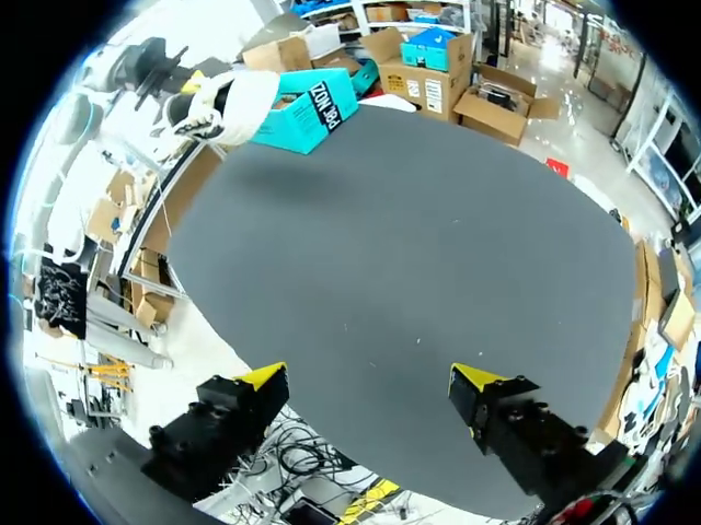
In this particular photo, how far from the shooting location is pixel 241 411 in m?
0.061

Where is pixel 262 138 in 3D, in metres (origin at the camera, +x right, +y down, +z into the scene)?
(-0.293, -0.399, 0.511)

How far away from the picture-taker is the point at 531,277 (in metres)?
0.310

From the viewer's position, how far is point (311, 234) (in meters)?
0.412

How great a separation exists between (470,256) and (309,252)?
27.5 cm

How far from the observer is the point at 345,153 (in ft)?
1.525

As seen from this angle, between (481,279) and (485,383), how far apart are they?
0.287 m

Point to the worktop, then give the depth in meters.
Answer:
(394, 253), 0.368 meters

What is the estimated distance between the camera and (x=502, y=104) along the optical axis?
1016 mm

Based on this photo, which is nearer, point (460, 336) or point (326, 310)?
point (460, 336)

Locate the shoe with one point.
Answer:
(237, 96)

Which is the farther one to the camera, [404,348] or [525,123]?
[525,123]

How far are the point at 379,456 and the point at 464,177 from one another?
0.512m

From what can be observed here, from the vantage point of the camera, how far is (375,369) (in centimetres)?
32.0

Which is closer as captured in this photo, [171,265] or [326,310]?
[326,310]

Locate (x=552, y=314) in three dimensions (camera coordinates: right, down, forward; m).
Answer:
(0.306, 0.057, 0.284)

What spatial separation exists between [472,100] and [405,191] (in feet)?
4.481

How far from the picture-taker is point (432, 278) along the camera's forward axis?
344 mm

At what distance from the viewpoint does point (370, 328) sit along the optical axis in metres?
0.340
